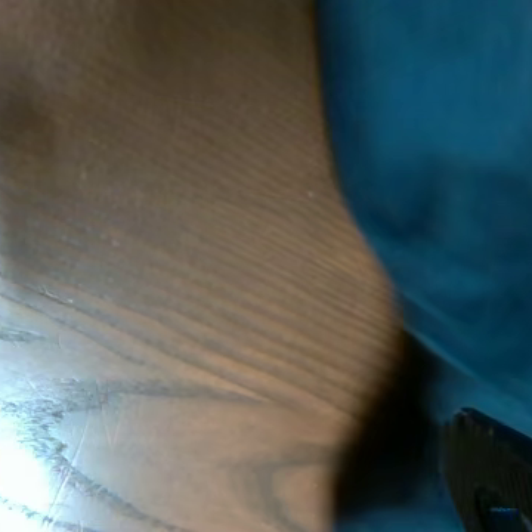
**Question:** With depth held fixed, what translation aligns the gripper with the navy fabric located at (507, 102)?
**Answer:** 0.147 meters right; 0.041 meters up.

**Question:** If the gripper moves 0.1 meters in the direction it points, is it still short of the navy fabric located at (507, 102), or not? Answer yes or no.
**Answer:** Yes.

